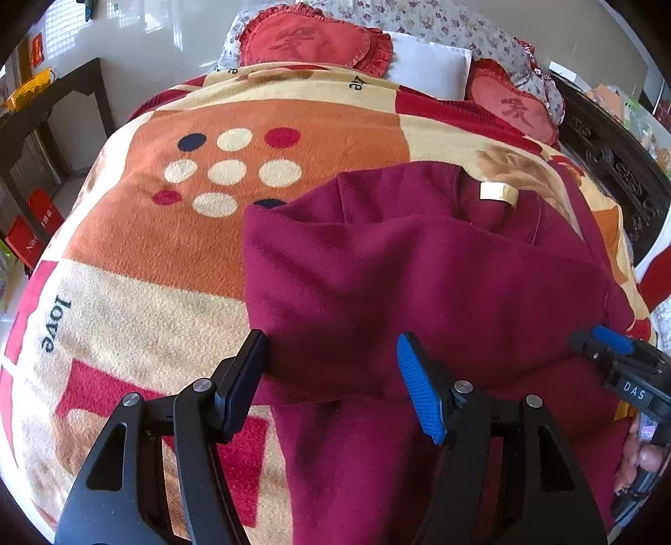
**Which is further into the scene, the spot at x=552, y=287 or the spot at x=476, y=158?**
The spot at x=476, y=158

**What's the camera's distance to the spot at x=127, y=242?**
17.0 cm

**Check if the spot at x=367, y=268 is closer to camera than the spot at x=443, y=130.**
Yes

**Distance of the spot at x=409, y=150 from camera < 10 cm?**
No

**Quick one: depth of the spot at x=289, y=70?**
29.1 cm

